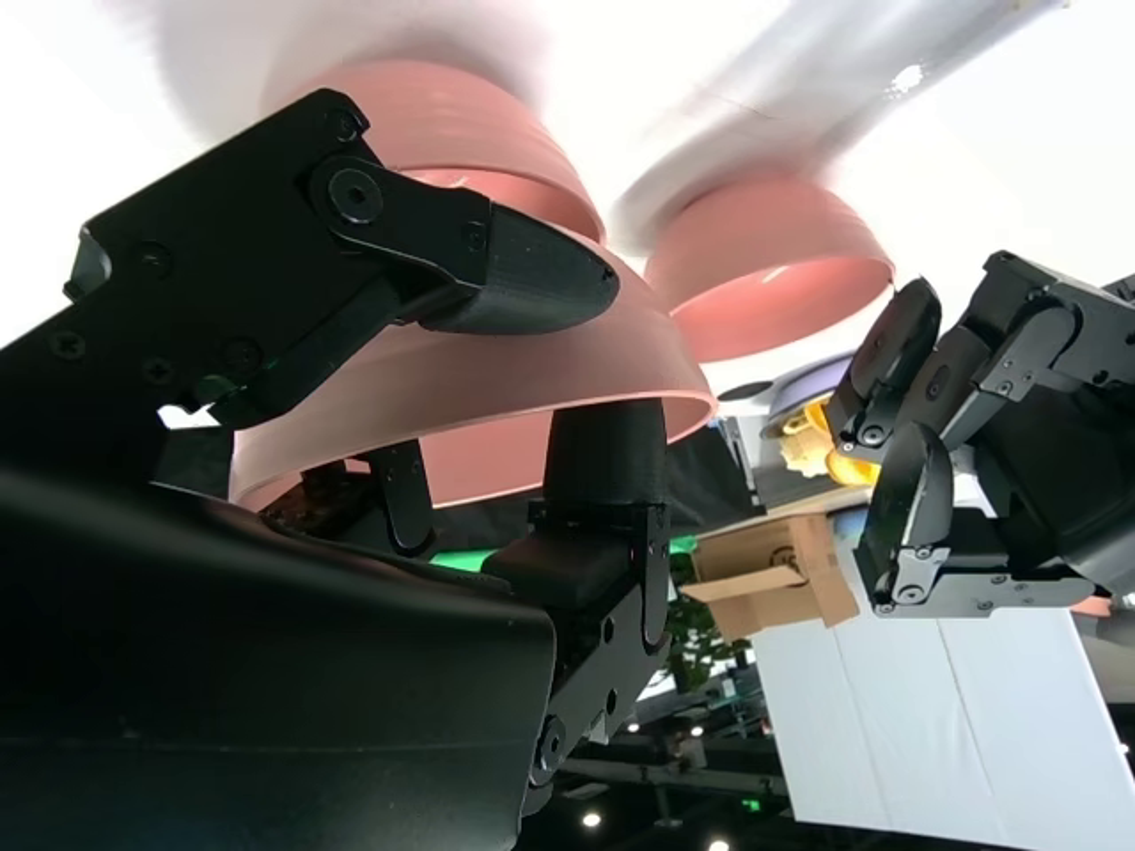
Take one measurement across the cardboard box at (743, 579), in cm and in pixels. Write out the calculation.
True size ≈ 47.5 cm
Opposite edges: (683, 587), (838, 567)
Size in the image = √((838 - 683)² + (587 - 567)²) = 156 px
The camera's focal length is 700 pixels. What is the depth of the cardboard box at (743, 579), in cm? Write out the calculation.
Distance = focal length · true size / size in the image = 700 · 47.5 / 156 = 213.1 cm
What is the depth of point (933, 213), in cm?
41.1
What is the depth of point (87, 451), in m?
0.064
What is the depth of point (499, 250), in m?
0.094
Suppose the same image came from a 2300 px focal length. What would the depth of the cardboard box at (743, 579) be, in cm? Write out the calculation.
Distance = focal length · true size / size in the image = 2300 · 47.5 / 156 = 700.3 cm
